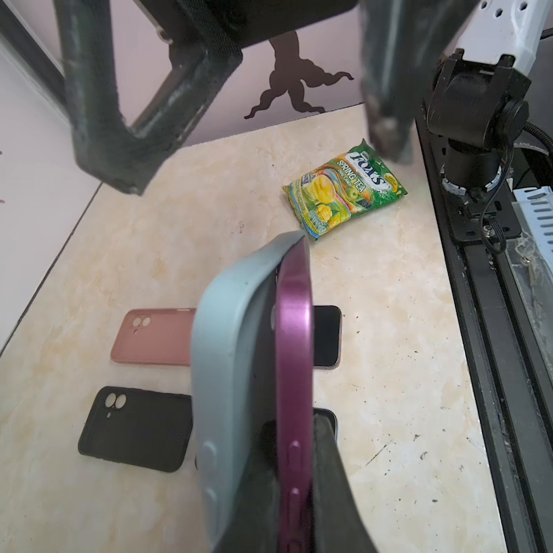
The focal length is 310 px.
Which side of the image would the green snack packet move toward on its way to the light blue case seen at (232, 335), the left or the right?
left
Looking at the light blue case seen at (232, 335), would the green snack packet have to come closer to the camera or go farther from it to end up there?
closer
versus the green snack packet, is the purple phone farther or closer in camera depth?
closer
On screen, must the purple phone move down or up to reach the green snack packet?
up
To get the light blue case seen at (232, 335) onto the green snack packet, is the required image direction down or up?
up
